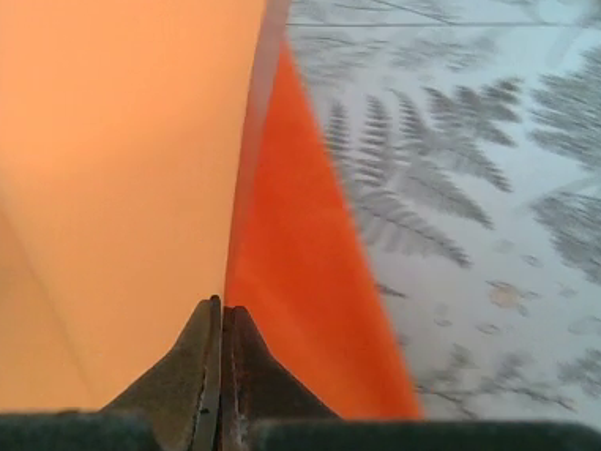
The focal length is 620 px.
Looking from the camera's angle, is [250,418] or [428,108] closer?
[250,418]

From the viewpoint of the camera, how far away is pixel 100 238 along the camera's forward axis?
0.956 feet

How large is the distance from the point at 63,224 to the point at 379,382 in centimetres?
16.7

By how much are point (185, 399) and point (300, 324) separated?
18.9 centimetres

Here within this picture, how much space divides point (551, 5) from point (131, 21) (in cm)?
19.6

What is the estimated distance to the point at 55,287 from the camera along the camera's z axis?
0.980 feet

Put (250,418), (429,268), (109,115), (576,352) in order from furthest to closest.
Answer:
(109,115) → (429,268) → (576,352) → (250,418)

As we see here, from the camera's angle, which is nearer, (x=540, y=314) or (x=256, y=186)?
(x=540, y=314)

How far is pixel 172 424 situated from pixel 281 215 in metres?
0.216

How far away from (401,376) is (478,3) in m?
0.178

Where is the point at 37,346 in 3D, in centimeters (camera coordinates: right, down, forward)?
(-13.3, 6.1, 29.9)

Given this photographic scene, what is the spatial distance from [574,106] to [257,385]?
237mm

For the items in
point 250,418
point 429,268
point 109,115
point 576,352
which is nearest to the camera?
point 250,418

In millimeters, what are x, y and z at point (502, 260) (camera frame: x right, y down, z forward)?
(83, 15, 269)

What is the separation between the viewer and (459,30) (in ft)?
0.994

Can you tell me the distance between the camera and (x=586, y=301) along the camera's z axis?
258 millimetres

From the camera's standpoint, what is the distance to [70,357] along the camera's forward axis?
294 mm

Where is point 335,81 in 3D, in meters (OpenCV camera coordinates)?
(0.016, -0.070, 0.309)

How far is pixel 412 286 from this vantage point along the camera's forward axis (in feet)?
0.896

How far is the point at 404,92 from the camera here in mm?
300

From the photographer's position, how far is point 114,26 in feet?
0.982

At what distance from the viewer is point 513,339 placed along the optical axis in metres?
0.259

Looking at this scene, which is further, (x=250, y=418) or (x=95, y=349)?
(x=95, y=349)
